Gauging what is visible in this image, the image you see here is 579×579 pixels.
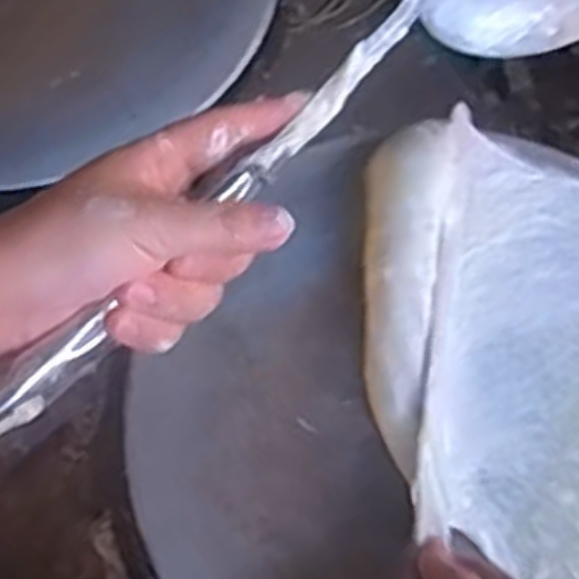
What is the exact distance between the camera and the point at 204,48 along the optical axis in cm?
62.7

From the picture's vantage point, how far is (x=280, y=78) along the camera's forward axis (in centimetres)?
168.6

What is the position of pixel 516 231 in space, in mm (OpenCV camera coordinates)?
(133, -35, 605)

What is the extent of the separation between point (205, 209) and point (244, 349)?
8.24 inches

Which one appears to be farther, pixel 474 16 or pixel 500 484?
pixel 500 484

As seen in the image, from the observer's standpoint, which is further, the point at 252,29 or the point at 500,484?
the point at 252,29

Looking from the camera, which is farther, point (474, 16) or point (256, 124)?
point (474, 16)

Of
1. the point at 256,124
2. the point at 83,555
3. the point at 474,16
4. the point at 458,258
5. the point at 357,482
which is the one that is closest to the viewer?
the point at 256,124

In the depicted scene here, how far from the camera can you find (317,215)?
23.37 inches

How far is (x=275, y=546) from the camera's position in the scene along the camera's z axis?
0.512 metres

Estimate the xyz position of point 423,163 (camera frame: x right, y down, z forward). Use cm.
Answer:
(7.6, -7.3, 58.2)

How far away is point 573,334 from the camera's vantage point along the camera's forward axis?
0.582 meters

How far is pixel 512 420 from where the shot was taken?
1.815ft

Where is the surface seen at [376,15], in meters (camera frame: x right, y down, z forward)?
(0.142, -0.451, 1.647)

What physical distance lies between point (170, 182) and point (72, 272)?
0.057m

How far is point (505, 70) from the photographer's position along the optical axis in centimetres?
158.2

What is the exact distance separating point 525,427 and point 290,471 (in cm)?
12.9

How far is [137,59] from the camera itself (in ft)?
2.031

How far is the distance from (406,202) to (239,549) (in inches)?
8.13

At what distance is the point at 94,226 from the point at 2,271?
1.39 inches

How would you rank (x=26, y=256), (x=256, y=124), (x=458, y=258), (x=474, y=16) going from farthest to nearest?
(x=458, y=258)
(x=474, y=16)
(x=256, y=124)
(x=26, y=256)

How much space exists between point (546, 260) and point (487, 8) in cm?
18.9

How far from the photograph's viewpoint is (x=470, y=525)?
52.5 cm
